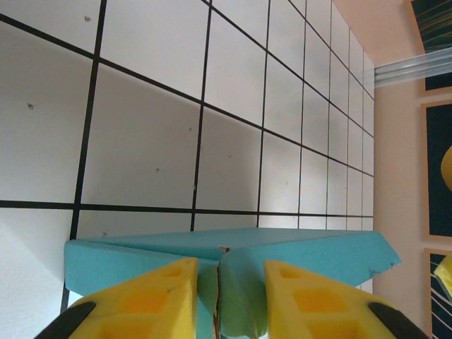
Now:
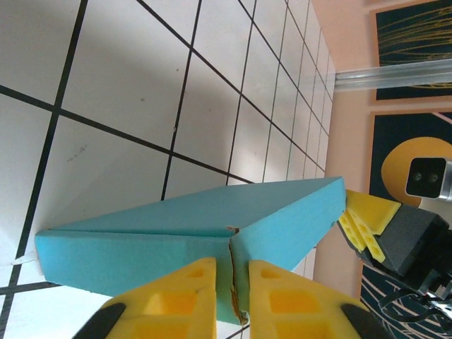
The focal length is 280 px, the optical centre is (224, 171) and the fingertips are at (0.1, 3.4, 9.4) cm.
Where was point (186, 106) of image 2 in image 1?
[204, 161]
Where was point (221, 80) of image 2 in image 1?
[238, 122]
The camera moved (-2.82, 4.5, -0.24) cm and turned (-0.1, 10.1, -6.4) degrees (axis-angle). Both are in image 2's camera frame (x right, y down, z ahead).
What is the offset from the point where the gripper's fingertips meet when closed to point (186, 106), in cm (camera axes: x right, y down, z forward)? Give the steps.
Same point in image 1: (204, 161)
Lens distortion: small
Corrected for the turn = (204, 161) rotated by (0.1, -10.1, 6.4) degrees = (155, 155)
Shift in y = 155 − 106 = 49 px
Pixels from centre = 155 − 171 = -16 px
Depth = (focal length × move down − pixels from centre × move ahead) ÷ shift = (280 × 4.5 − (-16) × (-0.24)) ÷ 49 = (1260 − 3.84) ÷ 49 = 1256.16 ÷ 49 = 25.6 cm
Right of the camera = (x − centre x) × depth ÷ focal length = (186 − 224) × 25.6 ÷ 280 = -3.5 cm
Down from the camera = (y − centre y) × depth ÷ focal length = (106 − 171) × 25.6 ÷ 280 = -5.9 cm
Offset = (right, down, depth) − fingertips = (-3.5, -5.9, 25.6) − (0.1, 3.4, 9.4) = (-3.6, -9.3, 16.2) cm
Would closing now pinch that exact spot? no
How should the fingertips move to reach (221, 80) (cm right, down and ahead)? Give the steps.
Same point in image 1: (238, 122)
Lens distortion: small
Corrected for the turn = (238, 122) rotated by (0.1, -10.1, 6.4) degrees = (194, 120)
Shift in y = 120 − 80 = 40 px
Pixels from centre = 120 − 171 = -51 px
Depth = (focal length × move down − pixels from centre × move ahead) ÷ shift = (280 × 4.5 − (-51) × (-0.24)) ÷ 40 = (1260 − 12.24) ÷ 40 = 1247.76 ÷ 40 = 31.2 cm
Right of the camera = (x − centre x) × depth ÷ focal length = (221 − 224) × 31.2 ÷ 280 = -0.3 cm
Down from the camera = (y − centre y) × depth ÷ focal length = (80 − 171) × 31.2 ÷ 280 = -10.1 cm
Offset = (right, down, depth) − fingertips = (-0.3, -10.1, 31.2) − (0.1, 3.4, 9.4) = (-0.4, -13.5, 21.8) cm
Would closing now pinch that exact spot? no
